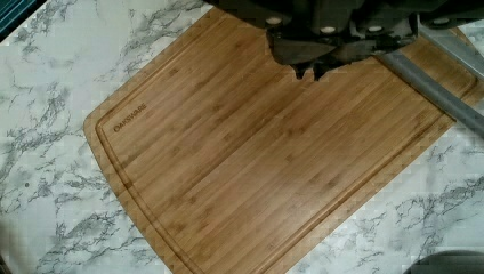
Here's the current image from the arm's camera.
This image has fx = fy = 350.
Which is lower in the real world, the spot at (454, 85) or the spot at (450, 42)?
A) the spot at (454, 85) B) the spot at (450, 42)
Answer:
A)
